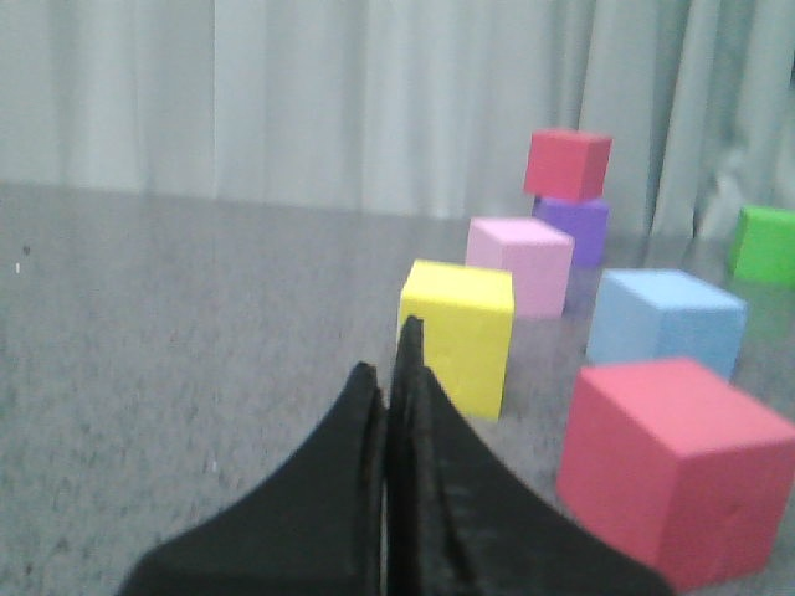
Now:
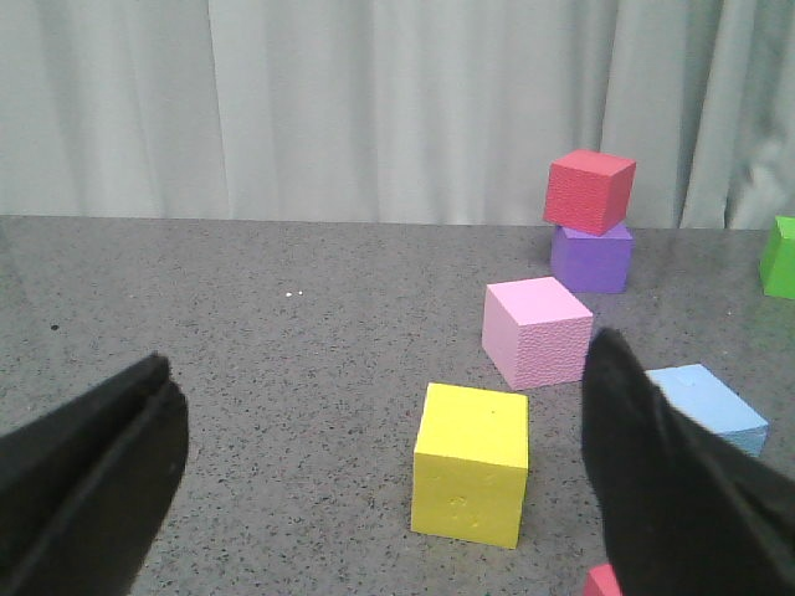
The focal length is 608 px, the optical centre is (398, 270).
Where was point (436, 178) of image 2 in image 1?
[420, 169]
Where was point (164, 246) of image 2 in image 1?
[146, 211]
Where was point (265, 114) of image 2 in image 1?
[258, 95]
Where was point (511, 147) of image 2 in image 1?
[492, 142]
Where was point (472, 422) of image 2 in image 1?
[458, 287]
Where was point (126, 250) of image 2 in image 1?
[106, 211]
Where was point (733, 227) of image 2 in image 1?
[701, 235]
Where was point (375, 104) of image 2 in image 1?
[365, 92]
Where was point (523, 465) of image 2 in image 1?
[509, 310]
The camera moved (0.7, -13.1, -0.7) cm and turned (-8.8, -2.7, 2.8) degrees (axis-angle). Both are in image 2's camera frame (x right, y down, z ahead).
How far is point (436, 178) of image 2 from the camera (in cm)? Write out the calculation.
In image 1: (420, 169)
Lens distortion: small
Without the rotation = (420, 169) rotated by (8.8, 2.7, -2.8) degrees = (443, 68)
Shift in y = 68 − 178 = -110 px
Pixels from centre = 68 − 270 = -202 px
Depth = (focal length × move down − pixels from centre × move ahead) / shift = (608 × (-13.1) − (-202) × (-0.7)) / (-110) = (-7964.8 − 141.4) / (-110) = -8106.2 / (-110) = 73.7 cm
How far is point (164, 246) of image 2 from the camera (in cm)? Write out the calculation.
In image 1: (146, 211)
Lens distortion: small
Without the rotation = (146, 211) rotated by (8.8, 2.7, -2.8) degrees = (168, 129)
Shift in y = 129 − 246 = -117 px
Pixels from centre = 129 − 270 = -141 px
Depth = (focal length × move down − pixels from centre × move ahead) / shift = (608 × (-13.1) − (-141) × (-0.7)) / (-117) = (-7964.8 − 98.7) / (-117) = -8063.5 / (-117) = 68.9 cm
